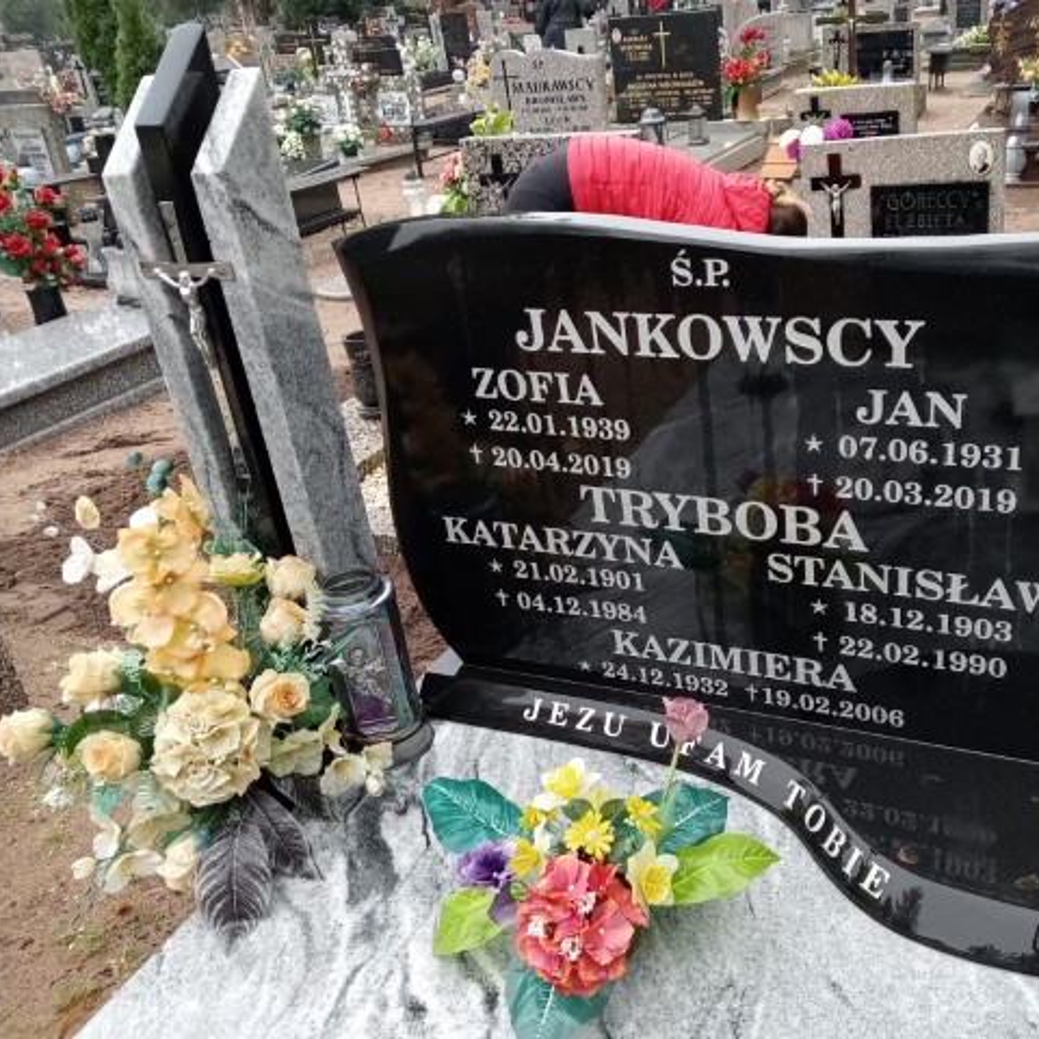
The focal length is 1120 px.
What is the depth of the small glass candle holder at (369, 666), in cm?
151.5
